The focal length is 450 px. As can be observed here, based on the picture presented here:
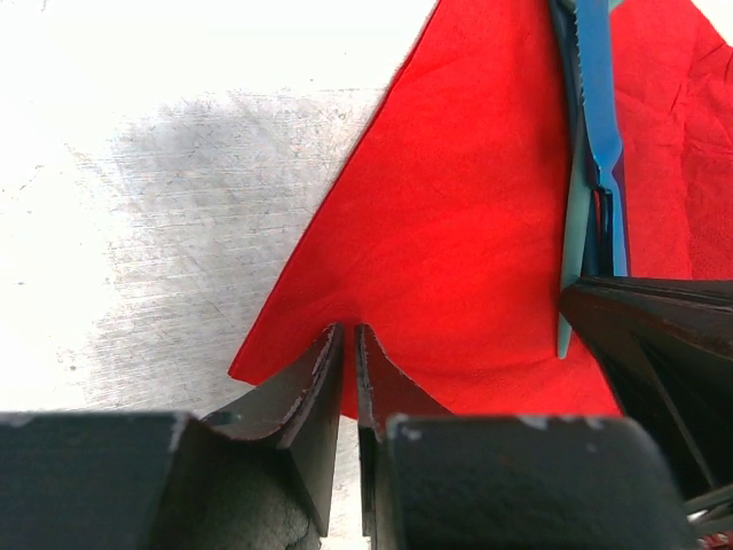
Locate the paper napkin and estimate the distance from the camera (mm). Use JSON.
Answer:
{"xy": [458, 252], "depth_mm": 163}

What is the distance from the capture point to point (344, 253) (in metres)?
0.146

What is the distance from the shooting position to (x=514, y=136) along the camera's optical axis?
15.9 cm

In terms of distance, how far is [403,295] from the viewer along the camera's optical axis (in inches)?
6.25

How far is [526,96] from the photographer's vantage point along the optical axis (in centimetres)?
15.7

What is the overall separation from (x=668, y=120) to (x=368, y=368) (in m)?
0.176

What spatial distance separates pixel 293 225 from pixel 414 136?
4.8 cm

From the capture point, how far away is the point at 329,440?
12.0 centimetres

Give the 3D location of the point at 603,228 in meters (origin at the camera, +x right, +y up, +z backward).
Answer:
(0.094, 0.020, -0.177)

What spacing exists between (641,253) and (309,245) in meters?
0.155

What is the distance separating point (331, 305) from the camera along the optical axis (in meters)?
0.149

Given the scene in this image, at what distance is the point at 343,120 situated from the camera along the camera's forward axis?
0.443 feet

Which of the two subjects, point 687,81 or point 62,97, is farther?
point 687,81

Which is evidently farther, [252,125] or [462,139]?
[462,139]

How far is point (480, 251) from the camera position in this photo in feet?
0.548

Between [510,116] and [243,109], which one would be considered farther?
[510,116]

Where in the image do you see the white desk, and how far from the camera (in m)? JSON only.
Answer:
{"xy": [172, 172], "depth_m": 0.120}

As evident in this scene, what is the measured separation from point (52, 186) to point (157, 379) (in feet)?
0.197

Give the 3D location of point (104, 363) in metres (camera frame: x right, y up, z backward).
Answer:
(-0.074, -0.024, -0.127)
